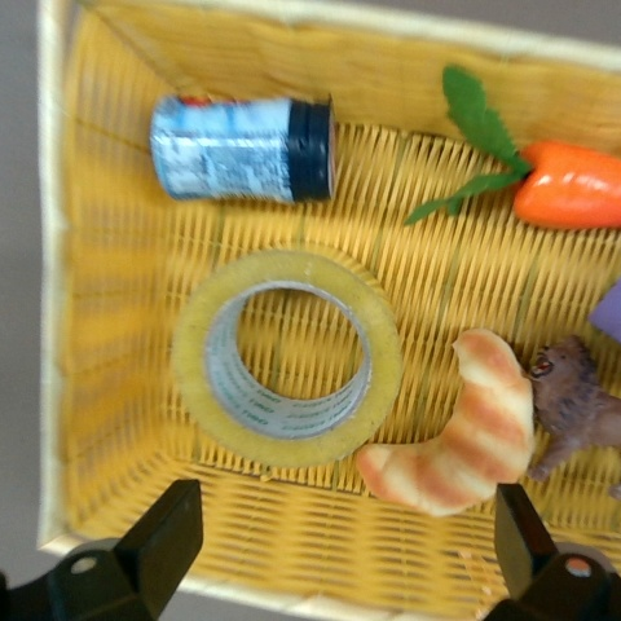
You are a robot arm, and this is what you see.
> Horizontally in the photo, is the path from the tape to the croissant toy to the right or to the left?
right
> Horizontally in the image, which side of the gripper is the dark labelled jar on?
left
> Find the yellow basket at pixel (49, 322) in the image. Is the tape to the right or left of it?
right
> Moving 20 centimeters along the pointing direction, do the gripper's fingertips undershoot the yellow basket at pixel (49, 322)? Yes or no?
No.
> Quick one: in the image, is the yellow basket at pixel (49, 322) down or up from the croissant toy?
up
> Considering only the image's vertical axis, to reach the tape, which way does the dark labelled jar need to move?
down
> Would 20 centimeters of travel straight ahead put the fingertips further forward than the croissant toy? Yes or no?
Yes.
